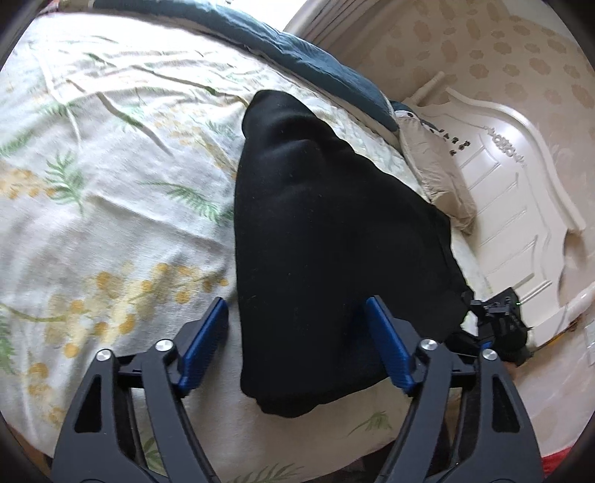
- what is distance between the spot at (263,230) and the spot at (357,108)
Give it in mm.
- 775 millimeters.
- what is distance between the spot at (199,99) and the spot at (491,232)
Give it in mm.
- 1035 millimeters.
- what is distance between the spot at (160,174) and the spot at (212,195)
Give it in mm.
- 41 millimeters.
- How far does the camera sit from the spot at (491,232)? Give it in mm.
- 684 millimeters.
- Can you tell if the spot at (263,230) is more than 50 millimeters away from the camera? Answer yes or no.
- Yes.
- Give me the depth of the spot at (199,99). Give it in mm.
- 205 millimeters.
